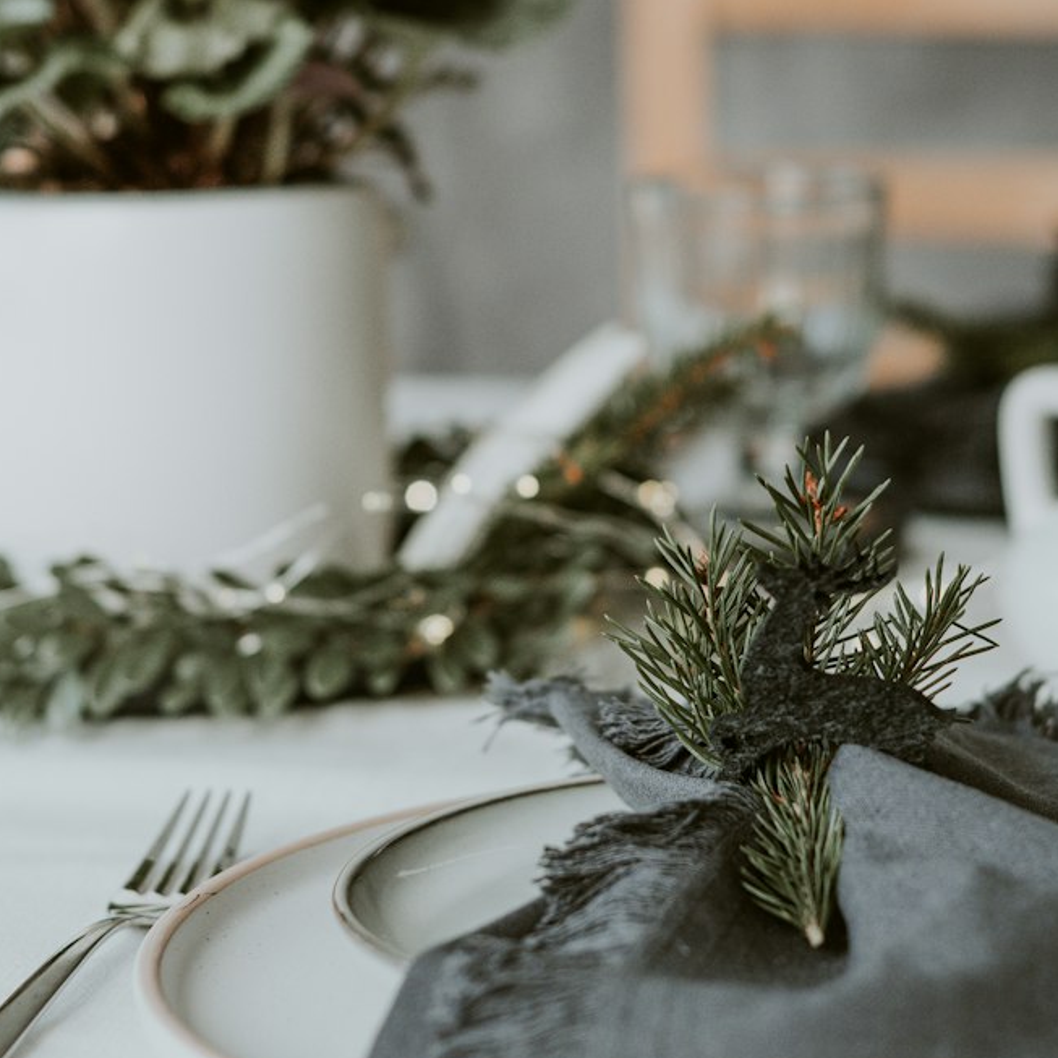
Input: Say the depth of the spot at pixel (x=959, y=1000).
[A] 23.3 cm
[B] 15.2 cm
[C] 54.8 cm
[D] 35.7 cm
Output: [C]
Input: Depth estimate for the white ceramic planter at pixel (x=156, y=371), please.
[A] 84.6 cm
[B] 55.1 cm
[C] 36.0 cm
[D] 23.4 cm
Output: [A]
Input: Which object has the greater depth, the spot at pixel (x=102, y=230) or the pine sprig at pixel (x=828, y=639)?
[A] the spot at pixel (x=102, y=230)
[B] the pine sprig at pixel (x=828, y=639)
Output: [A]
